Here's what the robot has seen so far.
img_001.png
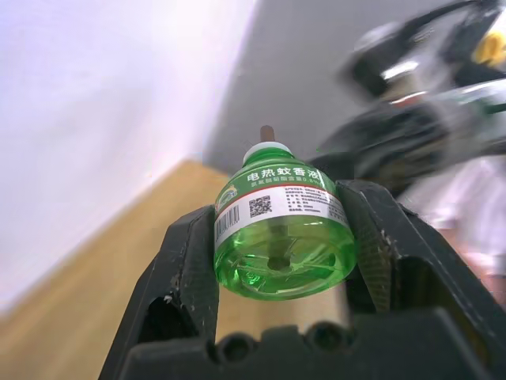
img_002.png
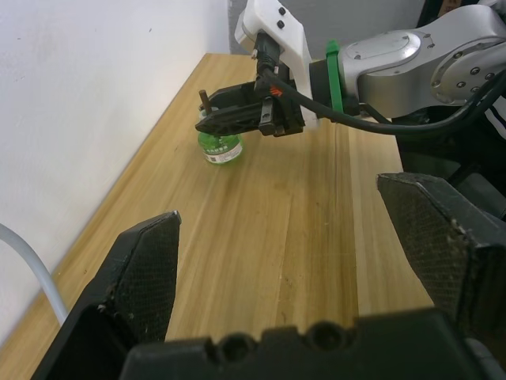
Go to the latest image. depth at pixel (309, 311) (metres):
0.241
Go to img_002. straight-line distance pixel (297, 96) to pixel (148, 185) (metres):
0.204
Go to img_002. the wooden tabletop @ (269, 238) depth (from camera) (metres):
0.290
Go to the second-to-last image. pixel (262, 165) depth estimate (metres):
0.095
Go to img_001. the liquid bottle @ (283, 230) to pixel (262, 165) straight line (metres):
0.023
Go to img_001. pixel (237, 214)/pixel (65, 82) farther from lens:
pixel (65, 82)
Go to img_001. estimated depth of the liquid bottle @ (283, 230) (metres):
0.080
